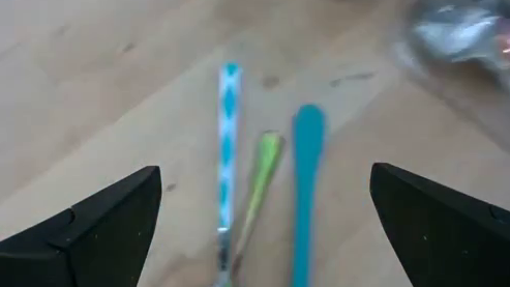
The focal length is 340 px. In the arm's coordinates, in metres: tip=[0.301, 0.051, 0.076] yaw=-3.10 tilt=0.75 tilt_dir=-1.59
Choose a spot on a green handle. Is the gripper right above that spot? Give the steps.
Green handle: at (259, 176)
Spot straight below the gripper: (243, 209)
Offset right in the image ≈ 0.010 m
Offset up in the image ≈ 0.019 m
Image right, in the arm's axes = (cos(yaw), sin(yaw)) = (cos(-3.10), sin(-3.10)) = (-0.999, -0.042)
Image up, in the arm's axes = (-sin(yaw), cos(yaw)) = (0.042, -0.999)
Move = offset right · image right + offset up · image up = 0.010 · (-0.999, -0.042) + 0.019 · (0.042, -0.999) = (-0.009, -0.019) m
Goal = tip + move = (0.301, 0.051) + (-0.009, -0.019) = (0.292, 0.032) m
Distance to move = √((-0.009)² + (-0.019)²) = 0.021 m
Lined up (within 0.02 m)? 0.021 ≥ 0.02, so no
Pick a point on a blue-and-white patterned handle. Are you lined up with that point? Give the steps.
Blue-and-white patterned handle: at (228, 133)
Spot straight below the gripper: (243, 209)
Offset right in the image ≈ -0.009 m
Offset up in the image ≈ 0.044 m
Image right, in the arm's axes = (cos(yaw), sin(yaw)) = (cos(-3.10), sin(-3.10)) = (-0.999, -0.042)
Image up, in the arm's axes = (-sin(yaw), cos(yaw)) = (0.042, -0.999)
Move = offset right · image right + offset up · image up = -0.009 · (-0.999, -0.042) + 0.044 · (0.042, -0.999) = (0.011, -0.044) m
Goal = tip + move = (0.301, 0.051) + (0.011, -0.044) = (0.312, 0.007) m
Distance to move = √(0.011² + (-0.044)²) = 0.045 m
Lined up (within 0.02 m)? 0.045 ≥ 0.02, so no
